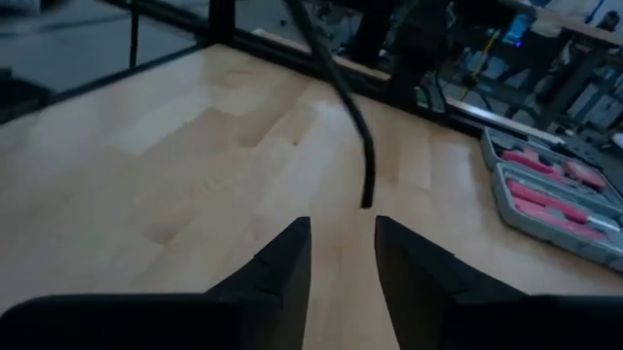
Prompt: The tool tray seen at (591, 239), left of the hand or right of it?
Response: Right.

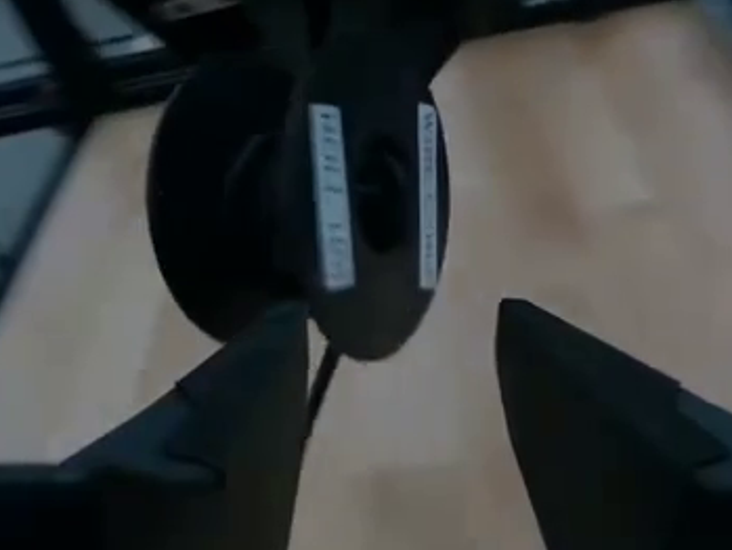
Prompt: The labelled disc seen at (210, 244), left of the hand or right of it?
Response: Left.

